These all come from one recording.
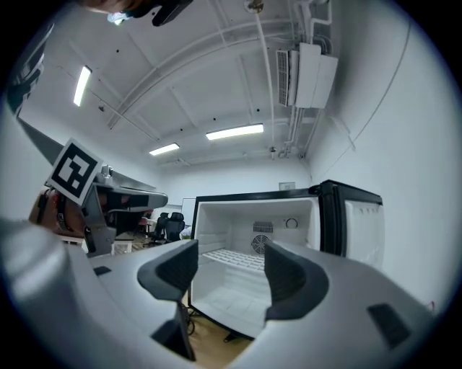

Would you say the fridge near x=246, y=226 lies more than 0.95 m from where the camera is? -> no
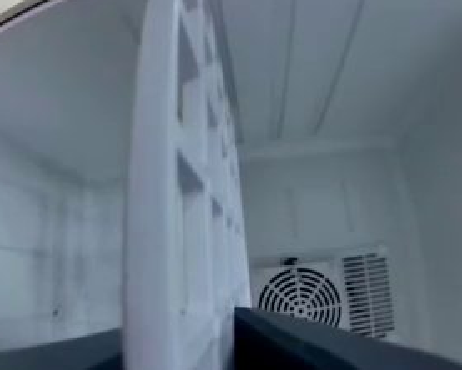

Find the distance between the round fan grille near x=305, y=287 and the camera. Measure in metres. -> The camera is 0.22 m from the round fan grille near x=305, y=287.
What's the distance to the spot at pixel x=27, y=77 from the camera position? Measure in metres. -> It's roughly 0.13 m from the lens.
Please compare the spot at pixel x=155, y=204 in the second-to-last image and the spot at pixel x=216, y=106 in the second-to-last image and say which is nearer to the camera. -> Going with the spot at pixel x=155, y=204 in the second-to-last image.
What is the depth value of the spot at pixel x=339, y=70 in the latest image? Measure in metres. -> Depth: 0.16 m.
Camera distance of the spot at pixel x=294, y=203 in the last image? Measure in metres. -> That's 0.26 m.
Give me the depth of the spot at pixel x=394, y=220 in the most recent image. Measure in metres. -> Roughly 0.24 m.
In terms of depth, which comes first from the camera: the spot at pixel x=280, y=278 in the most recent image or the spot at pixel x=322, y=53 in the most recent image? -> Pretty sure it's the spot at pixel x=322, y=53 in the most recent image.
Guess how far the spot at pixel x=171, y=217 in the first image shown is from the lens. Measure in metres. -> Somewhere near 2.27 m.
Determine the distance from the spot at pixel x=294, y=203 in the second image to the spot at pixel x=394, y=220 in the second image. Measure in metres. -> I'd say 0.11 m.
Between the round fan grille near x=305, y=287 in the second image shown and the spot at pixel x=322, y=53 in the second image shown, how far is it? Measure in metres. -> Roughly 0.20 m.
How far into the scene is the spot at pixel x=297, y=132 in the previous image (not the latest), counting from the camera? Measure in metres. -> Depth: 2.19 m.
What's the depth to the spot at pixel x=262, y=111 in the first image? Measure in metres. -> It's roughly 2.12 m from the lens.
